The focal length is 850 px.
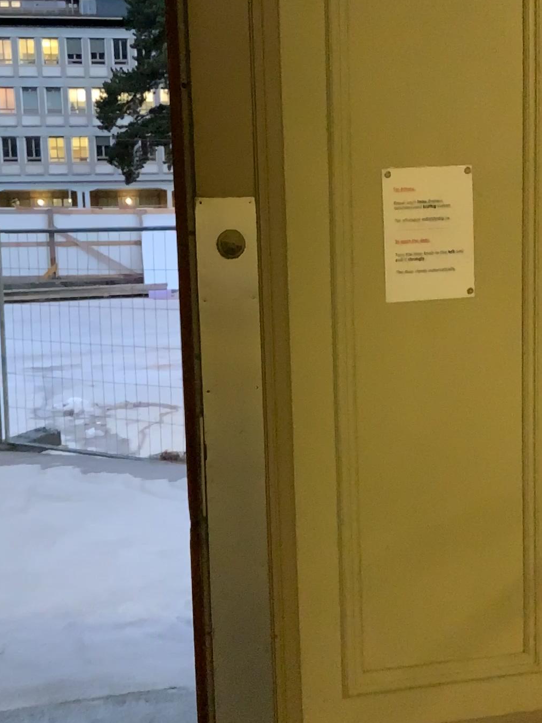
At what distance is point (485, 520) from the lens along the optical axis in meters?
2.00

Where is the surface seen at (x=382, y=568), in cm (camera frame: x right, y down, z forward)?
(26, 47, 197)

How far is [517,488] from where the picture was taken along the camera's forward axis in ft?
6.56

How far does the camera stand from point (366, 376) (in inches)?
74.6

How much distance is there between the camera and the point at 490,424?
197 centimetres

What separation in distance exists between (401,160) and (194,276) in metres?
0.52

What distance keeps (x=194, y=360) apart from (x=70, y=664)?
1729mm

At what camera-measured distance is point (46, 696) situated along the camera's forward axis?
112 inches

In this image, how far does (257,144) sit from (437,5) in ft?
1.66

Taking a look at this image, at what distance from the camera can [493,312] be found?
1.94m

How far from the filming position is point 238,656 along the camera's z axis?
192 centimetres

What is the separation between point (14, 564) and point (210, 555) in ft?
8.68

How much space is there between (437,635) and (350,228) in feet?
3.19

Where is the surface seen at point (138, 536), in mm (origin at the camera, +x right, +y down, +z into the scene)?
(-698, 918, 4517)

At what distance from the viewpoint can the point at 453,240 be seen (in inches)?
74.6

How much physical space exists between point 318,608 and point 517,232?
0.96 metres

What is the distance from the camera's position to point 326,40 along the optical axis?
1.78 m

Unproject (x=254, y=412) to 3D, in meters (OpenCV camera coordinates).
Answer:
(-0.04, 0.11, 1.85)
